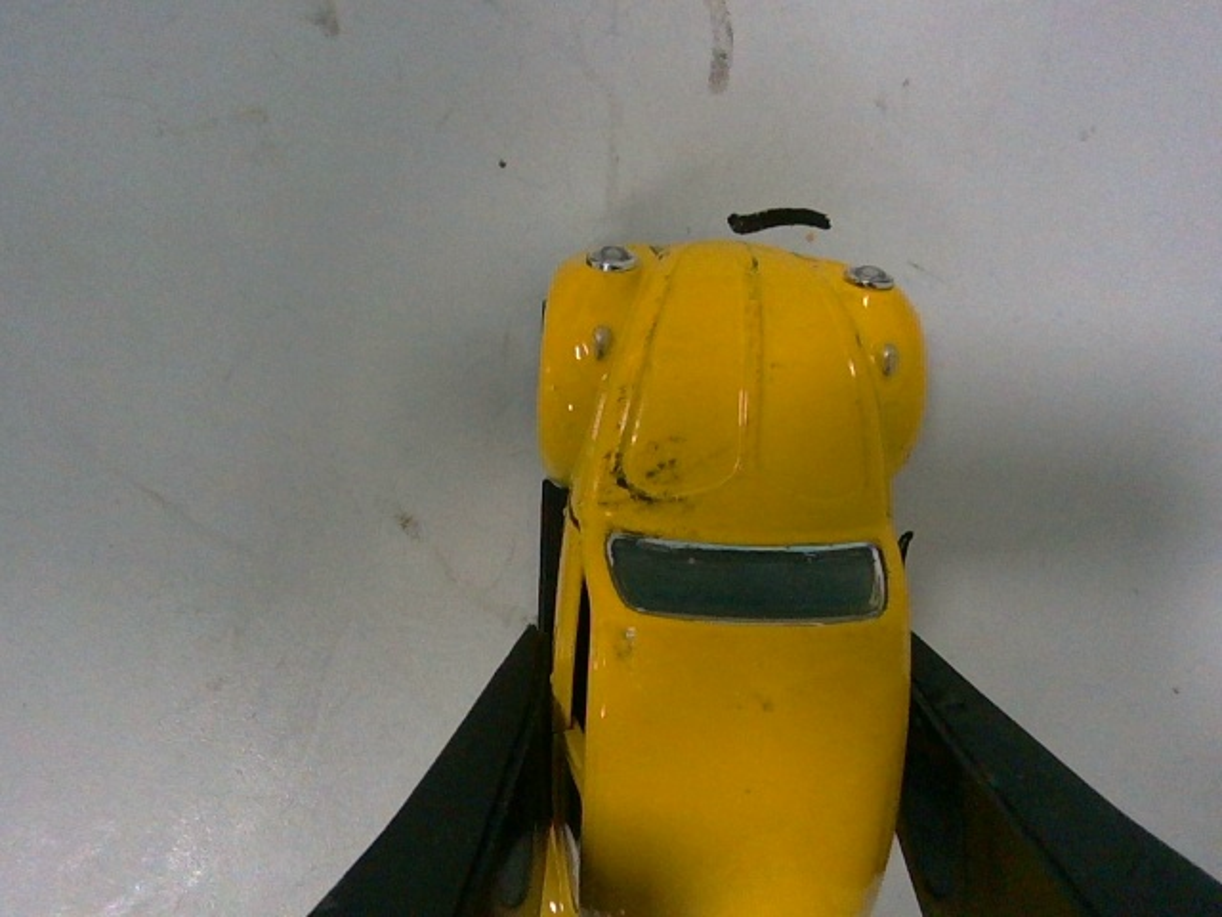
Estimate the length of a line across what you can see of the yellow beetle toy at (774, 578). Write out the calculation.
Physical size: about 3.7 cm
Opposite edges: (558, 578), (904, 578)
Size in the image = 904 - 558 = 346 px
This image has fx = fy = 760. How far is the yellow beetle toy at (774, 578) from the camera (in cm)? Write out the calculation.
Depth = focal length * physical size / size in the image = 760 * 3.7 / 346 = 8.1 cm
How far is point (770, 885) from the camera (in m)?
0.07
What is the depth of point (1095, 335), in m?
0.12
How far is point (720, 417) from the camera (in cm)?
8.0
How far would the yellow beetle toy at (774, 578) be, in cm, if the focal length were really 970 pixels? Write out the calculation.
Depth = focal length * physical size / size in the image = 970 * 3.7 / 346 = 10.4 cm
